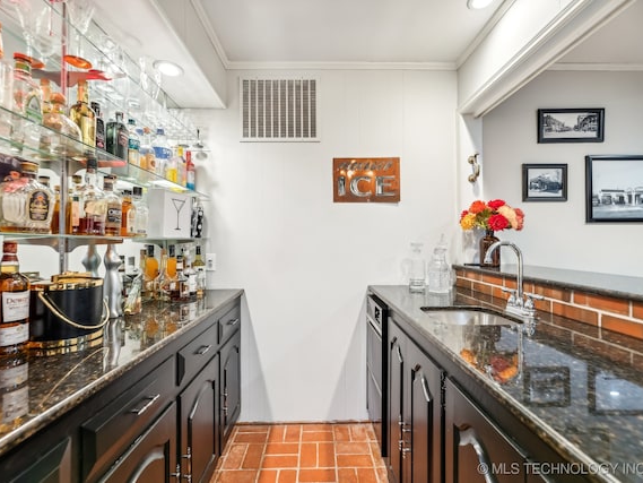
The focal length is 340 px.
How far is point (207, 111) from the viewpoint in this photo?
2541 mm

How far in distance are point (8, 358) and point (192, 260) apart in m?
1.54

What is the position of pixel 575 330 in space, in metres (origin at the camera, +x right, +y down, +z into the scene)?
(0.93, 0.33, 1.26)

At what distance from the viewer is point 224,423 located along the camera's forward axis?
2.01 meters

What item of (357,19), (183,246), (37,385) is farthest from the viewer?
(183,246)

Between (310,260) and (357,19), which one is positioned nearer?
(357,19)

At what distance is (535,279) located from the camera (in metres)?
1.63

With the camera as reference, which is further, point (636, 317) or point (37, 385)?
point (636, 317)

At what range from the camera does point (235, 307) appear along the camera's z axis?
2.33 meters

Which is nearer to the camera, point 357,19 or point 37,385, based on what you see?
point 37,385

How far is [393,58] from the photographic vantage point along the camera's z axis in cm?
248

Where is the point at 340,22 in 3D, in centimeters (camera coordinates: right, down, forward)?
(11, -130, 205)

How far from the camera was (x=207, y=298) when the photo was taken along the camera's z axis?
6.94 ft

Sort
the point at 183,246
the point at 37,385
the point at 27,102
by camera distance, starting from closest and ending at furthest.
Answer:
the point at 37,385, the point at 27,102, the point at 183,246

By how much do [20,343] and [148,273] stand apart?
1.13 meters

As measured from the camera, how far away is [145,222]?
173cm

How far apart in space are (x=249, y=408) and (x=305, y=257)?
1.18 m

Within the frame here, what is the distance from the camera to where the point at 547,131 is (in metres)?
2.61

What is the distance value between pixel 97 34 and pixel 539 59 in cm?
209

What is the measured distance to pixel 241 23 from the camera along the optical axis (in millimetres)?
2063

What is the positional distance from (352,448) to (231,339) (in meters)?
1.03

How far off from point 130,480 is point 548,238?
9.45ft

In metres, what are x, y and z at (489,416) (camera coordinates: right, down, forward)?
(0.40, 0.42, 0.83)
